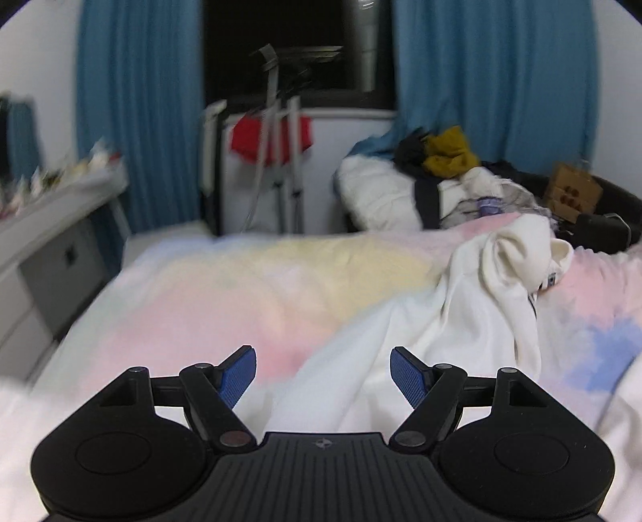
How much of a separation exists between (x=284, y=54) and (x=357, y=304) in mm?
1613

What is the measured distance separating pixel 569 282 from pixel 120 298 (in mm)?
739

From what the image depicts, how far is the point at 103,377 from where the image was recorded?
0.888 feet

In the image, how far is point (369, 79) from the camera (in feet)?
4.652

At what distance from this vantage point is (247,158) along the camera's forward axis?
4.387 feet

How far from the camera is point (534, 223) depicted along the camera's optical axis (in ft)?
1.233

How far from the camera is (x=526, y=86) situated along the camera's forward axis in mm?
1176

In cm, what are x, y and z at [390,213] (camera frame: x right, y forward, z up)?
(22.8, 100.9, 23.3)

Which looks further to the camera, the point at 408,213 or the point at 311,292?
the point at 408,213

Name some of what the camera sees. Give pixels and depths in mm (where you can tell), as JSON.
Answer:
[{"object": "grey desk", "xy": [52, 225]}, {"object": "pastel bed cover", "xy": [225, 289], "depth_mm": 418}, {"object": "crumpled white garment", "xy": [474, 305]}]

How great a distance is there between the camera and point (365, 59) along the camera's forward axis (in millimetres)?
1352

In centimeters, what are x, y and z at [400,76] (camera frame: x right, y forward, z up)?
(35.4, 112.8, 94.6)

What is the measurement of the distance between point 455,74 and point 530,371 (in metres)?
1.584

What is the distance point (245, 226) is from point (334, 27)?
4.188ft

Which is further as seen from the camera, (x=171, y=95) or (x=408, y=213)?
(x=171, y=95)

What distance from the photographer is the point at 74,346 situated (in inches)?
11.87

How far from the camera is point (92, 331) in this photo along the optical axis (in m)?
0.329

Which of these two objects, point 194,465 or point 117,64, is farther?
point 117,64
